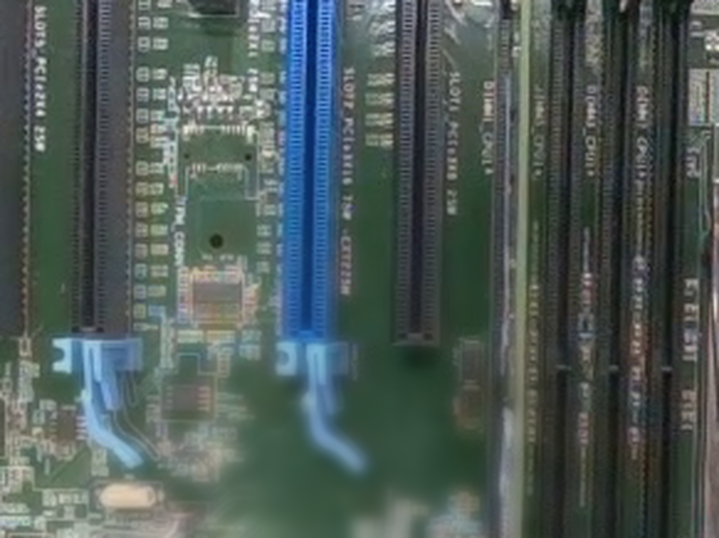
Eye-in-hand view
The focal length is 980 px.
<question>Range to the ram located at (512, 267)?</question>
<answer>about 18.7 centimeters</answer>
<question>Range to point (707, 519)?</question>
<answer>about 17.9 centimeters</answer>
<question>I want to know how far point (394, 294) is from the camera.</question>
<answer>about 19.1 centimeters</answer>
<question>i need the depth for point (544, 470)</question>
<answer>about 18.4 centimeters</answer>
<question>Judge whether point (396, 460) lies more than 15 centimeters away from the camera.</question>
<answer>yes</answer>
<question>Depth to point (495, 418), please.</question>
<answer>about 18.6 centimeters</answer>
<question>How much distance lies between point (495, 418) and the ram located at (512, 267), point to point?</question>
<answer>about 2.9 centimeters</answer>
